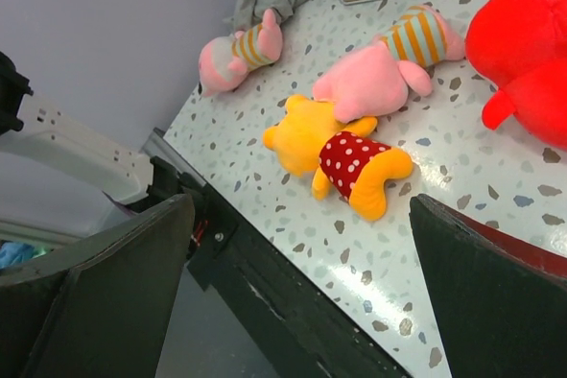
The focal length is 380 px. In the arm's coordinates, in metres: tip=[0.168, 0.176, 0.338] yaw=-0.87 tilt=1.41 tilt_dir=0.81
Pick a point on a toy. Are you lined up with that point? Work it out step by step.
Toy: at (531, 39)
Where the gripper would land, going straight down: (479, 295)
Offset right in the picture ≈ 0.113 m
Offset up in the picture ≈ 0.216 m
Picture right, in the arm's axes = (cos(yaw), sin(yaw)) = (cos(-0.87), sin(-0.87)) = (0.645, -0.764)
Picture up, in the arm's axes = (-sin(yaw), cos(yaw)) = (0.764, 0.645)
Move = offset right * picture right + offset up * picture up = 0.113 * (0.645, -0.764) + 0.216 * (0.764, 0.645) = (0.238, 0.053) m
New position = tip + move = (0.168, 0.176) + (0.238, 0.053) = (0.406, 0.229) m
Length of the move = sqrt(0.238^2 + 0.053^2) = 0.244 m
Lined up (within 0.02 m)? 0.244 >= 0.02, so no
